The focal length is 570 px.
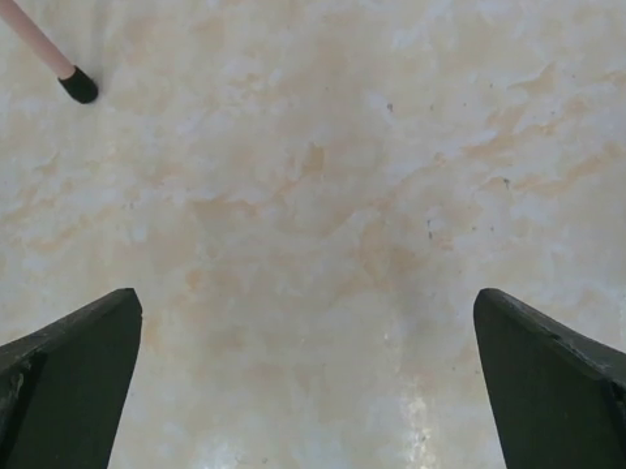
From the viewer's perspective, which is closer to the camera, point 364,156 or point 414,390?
point 414,390

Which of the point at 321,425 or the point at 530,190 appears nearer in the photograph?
the point at 530,190

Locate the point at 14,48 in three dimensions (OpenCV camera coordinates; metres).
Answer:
(-0.243, -0.152, 0.457)

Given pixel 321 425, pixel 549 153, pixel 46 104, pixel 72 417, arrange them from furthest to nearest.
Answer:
pixel 46 104
pixel 321 425
pixel 549 153
pixel 72 417

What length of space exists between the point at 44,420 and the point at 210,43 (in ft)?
1.125

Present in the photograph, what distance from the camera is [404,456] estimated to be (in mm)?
320

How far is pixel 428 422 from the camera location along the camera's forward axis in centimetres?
31.8

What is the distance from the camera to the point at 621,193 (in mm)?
298

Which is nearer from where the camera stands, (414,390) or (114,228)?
(414,390)

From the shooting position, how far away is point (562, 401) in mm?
97

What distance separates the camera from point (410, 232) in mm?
334

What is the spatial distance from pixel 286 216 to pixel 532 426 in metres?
0.263

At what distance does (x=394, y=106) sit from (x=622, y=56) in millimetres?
129

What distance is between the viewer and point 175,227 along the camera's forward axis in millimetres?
387

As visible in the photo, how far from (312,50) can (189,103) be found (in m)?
0.095

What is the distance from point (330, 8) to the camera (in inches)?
14.50

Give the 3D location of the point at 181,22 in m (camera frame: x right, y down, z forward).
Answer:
(-0.095, -0.154, 0.406)

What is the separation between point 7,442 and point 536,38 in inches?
12.96

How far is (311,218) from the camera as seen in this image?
0.355 metres

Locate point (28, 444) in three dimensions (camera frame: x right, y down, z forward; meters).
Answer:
(-0.046, 0.034, 0.091)

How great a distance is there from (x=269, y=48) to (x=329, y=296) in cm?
17.2

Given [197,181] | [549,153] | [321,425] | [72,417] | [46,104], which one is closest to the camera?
[72,417]

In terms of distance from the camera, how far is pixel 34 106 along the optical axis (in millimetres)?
442
